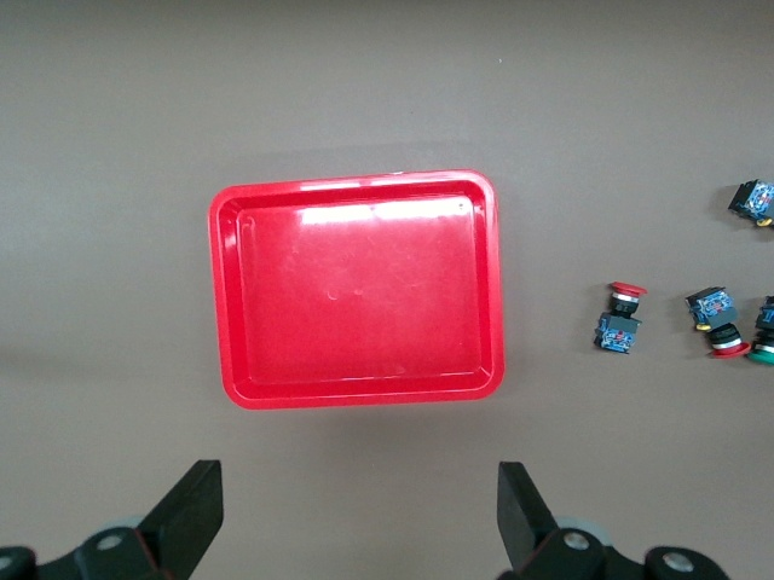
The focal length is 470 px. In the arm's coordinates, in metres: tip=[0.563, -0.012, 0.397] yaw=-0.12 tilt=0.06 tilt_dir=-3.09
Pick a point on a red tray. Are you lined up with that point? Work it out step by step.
Red tray: pixel (358, 295)
Spot straight below the gripper: (402, 313)
Error right in the picture: about -0.053 m
Error up in the picture: about 0.023 m
Picture right, in the arm's axes = (cos(yaw), sin(yaw)) = (cos(-0.12), sin(-0.12)) = (0.993, -0.120)
Picture up, in the arm's axes = (-sin(yaw), cos(yaw)) = (0.120, 0.993)
Move = error right * picture right + error up * picture up = -0.053 * (0.993, -0.120) + 0.023 * (0.120, 0.993) = (-0.050, 0.029) m
New position = tip + move = (0.563, -0.012) + (-0.050, 0.029) = (0.513, 0.017) m
Distance to move = sqrt((-0.050)^2 + 0.029^2) = 0.058 m
Lined up (within 0.02 m)? 0.058 >= 0.02, so no
